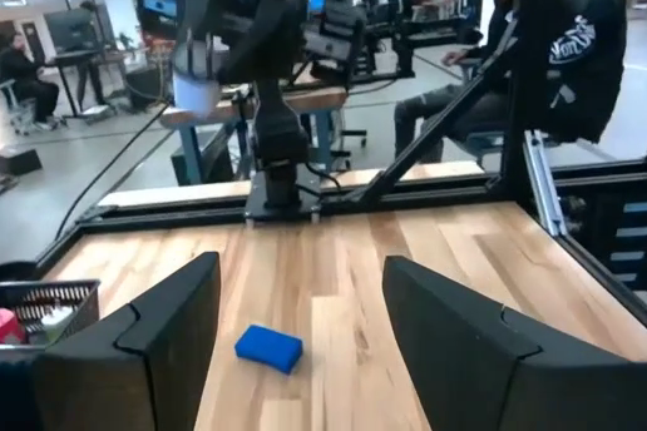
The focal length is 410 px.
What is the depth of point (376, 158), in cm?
280.3
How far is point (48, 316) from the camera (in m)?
0.468
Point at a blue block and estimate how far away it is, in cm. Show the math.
Position in the image: (267, 347)
Edge pixels: (240, 337), (297, 358)
Apparent span = √((297 - 240)² + (358 - 337)²) = 61 px
True span ≈ 6.3 cm
Depth = focal length · true span / apparent span = 410 · 6.3 / 61 = 42.3 cm
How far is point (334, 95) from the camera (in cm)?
157.5
